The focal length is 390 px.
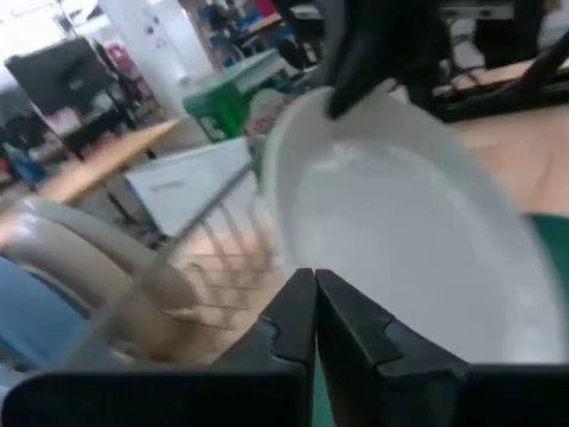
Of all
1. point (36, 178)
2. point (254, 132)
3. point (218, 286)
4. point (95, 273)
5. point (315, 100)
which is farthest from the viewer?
point (36, 178)

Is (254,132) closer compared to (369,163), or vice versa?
(369,163)

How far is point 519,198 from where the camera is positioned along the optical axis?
37.6cm

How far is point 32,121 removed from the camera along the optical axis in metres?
2.950

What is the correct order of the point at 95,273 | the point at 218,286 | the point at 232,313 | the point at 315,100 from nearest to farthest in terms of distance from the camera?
the point at 315,100, the point at 95,273, the point at 232,313, the point at 218,286

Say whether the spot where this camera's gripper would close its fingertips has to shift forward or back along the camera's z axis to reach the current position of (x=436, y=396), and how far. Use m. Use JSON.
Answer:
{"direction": "back", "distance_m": 0.068}

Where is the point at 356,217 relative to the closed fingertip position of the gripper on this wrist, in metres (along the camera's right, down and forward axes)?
(0.030, -0.018, 0.100)

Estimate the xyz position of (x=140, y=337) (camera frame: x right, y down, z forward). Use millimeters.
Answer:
(-136, 117, 359)

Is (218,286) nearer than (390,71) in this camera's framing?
No

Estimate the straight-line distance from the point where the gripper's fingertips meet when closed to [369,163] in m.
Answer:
0.152

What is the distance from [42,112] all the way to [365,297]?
3096 millimetres

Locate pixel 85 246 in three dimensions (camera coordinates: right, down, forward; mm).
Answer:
(-165, 27, 315)

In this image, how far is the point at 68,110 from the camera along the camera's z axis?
2712 mm

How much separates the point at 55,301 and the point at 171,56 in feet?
14.549

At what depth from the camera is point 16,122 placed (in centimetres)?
289.7

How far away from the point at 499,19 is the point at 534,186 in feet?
0.711

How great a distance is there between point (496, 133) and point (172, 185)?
1.358 ft

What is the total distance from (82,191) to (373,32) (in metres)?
1.976

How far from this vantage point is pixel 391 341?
65 mm

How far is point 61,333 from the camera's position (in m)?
0.290

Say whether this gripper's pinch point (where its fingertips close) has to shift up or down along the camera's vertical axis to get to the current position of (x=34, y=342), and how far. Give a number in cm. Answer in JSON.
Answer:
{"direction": "down", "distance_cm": 7.8}

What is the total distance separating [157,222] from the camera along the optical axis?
1.734ft

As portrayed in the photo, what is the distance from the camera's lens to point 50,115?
2.638 m

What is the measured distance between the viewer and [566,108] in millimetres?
464

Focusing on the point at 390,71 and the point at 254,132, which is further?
the point at 254,132

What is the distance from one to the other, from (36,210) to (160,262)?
0.133m

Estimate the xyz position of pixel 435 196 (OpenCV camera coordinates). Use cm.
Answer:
(9.8, -1.1, 25.1)
